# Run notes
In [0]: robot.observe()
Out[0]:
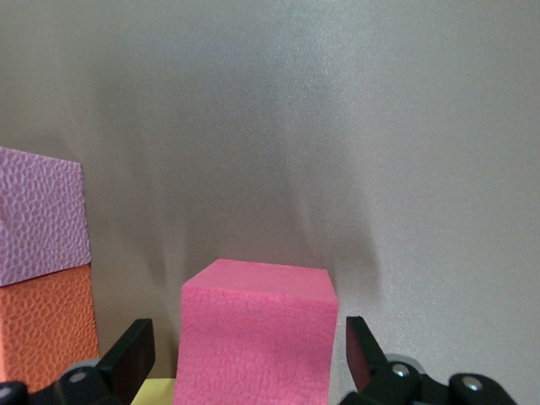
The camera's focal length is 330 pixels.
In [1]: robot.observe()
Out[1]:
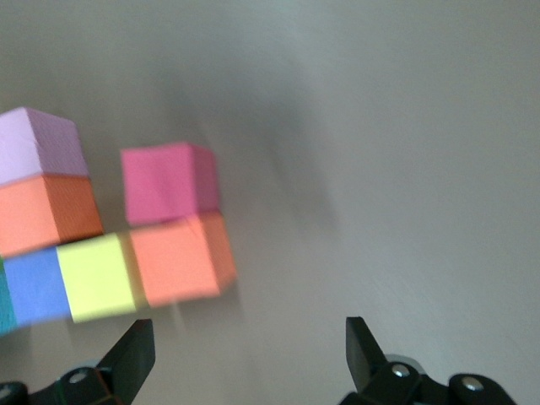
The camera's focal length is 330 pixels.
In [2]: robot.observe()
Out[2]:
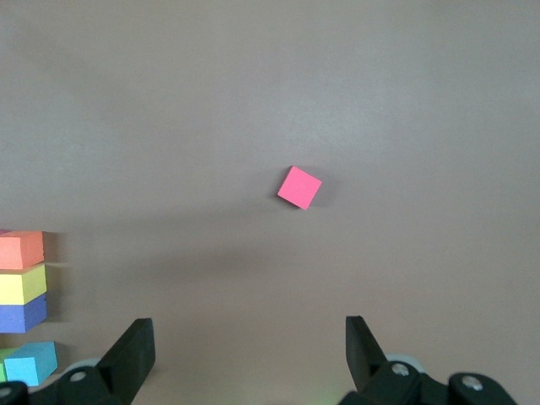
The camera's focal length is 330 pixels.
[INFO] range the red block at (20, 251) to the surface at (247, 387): 53.2cm.
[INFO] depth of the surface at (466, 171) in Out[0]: 17.2cm.
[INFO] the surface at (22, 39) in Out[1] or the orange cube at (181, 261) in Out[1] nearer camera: The orange cube at (181, 261) in Out[1].
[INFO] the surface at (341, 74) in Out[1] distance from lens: 29.3cm.
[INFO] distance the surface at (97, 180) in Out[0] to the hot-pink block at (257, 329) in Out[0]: 13.4cm.
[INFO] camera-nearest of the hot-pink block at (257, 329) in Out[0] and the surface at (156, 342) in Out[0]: The hot-pink block at (257, 329) in Out[0].
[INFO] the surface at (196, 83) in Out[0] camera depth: 18.6cm.
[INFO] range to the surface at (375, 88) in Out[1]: 28.9cm.
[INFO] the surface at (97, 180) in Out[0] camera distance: 19.1cm.
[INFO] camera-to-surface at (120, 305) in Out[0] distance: 18.9cm.
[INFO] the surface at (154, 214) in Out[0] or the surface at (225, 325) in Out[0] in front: The surface at (225, 325) in Out[0].
